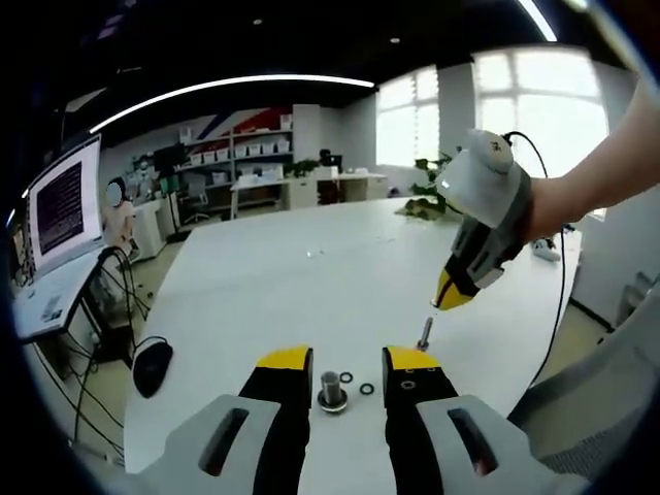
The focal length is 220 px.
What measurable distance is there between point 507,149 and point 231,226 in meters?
1.01

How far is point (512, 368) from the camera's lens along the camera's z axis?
8.88 inches

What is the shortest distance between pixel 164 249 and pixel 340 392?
386.9 cm

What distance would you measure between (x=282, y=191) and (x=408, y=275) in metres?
3.42

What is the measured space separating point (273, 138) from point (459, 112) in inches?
166.19

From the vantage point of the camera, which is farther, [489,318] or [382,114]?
[382,114]

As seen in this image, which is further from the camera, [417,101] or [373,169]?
[373,169]

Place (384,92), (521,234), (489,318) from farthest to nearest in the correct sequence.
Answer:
(384,92)
(489,318)
(521,234)

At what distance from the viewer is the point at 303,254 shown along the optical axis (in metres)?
0.62

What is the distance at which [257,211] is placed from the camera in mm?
4018

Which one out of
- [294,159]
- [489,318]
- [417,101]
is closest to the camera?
[489,318]

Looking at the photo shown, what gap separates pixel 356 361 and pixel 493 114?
2.83 m

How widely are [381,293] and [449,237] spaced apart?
0.43m

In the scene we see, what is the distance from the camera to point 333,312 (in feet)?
1.27

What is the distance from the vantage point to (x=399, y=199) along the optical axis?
132.1cm

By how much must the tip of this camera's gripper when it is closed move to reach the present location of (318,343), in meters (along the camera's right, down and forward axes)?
(-0.039, 0.094, 0.194)

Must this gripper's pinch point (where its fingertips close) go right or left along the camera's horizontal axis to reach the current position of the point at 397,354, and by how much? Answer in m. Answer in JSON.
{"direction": "right", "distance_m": 0.027}

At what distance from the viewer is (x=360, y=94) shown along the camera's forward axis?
168.45 inches

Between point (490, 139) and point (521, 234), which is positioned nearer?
point (490, 139)

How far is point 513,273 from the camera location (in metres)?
0.47

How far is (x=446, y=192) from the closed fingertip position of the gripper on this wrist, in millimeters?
144

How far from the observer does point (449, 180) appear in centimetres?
16.7

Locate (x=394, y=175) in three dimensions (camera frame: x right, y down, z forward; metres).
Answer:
(0.941, -1.431, 3.921)

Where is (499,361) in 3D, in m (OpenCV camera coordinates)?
(0.241, 0.172, 0.245)

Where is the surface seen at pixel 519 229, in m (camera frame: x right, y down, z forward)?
(0.160, -0.020, 0.154)

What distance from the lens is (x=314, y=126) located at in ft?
16.31

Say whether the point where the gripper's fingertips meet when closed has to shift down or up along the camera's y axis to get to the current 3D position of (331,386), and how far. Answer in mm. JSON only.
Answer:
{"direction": "down", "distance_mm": 85}
